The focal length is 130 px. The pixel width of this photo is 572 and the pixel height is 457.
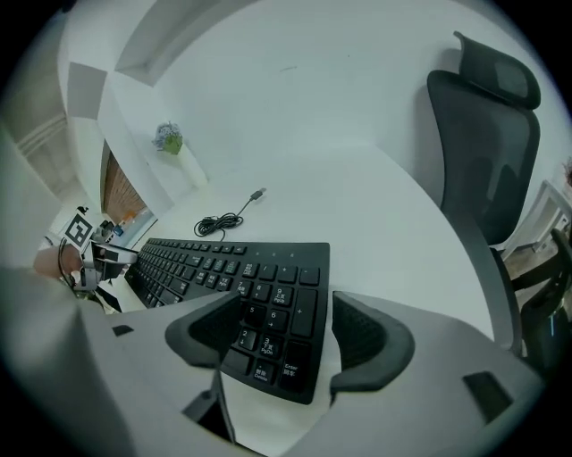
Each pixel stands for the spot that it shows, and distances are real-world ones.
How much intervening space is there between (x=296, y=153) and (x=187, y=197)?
1.528 feet

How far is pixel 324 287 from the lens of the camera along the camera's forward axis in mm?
101

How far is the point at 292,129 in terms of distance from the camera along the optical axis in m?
0.380

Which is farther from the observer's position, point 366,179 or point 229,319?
point 366,179

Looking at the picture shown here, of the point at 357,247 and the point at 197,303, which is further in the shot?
the point at 357,247

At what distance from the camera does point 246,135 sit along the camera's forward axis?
421 mm

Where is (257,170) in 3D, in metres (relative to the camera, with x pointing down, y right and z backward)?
(-0.169, -0.088, -0.402)

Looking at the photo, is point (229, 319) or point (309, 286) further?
point (309, 286)

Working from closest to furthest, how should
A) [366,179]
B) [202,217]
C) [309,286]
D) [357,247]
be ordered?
[309,286], [357,247], [366,179], [202,217]

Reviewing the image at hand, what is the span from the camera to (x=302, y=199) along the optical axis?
0.214 meters

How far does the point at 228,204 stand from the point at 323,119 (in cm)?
36.9

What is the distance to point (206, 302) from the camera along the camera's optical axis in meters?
0.076

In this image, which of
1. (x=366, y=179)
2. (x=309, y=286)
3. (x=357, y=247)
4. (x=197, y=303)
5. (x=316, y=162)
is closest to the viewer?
(x=197, y=303)

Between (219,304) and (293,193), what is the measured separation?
0.661 feet

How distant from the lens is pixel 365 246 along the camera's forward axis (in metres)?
0.127

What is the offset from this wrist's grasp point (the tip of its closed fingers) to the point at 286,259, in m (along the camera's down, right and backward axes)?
(-0.022, 0.007, -0.011)

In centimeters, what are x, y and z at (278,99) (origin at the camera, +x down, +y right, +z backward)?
(-38.0, -2.3, -32.1)

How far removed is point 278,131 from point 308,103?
0.427 feet

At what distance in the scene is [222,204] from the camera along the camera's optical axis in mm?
293

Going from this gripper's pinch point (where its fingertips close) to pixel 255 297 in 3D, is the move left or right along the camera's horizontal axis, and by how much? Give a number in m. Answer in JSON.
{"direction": "left", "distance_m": 0.019}

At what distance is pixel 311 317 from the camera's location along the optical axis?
91 millimetres

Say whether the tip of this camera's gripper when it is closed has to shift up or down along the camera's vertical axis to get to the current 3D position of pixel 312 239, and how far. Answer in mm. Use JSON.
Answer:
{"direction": "up", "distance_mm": 36}

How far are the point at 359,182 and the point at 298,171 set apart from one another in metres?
0.146

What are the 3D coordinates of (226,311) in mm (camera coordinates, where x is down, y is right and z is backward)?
(61, -41, -80)

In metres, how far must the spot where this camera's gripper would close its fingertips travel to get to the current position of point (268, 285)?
0.008

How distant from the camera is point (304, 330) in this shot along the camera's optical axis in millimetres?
85

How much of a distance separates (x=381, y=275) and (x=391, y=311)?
53 mm
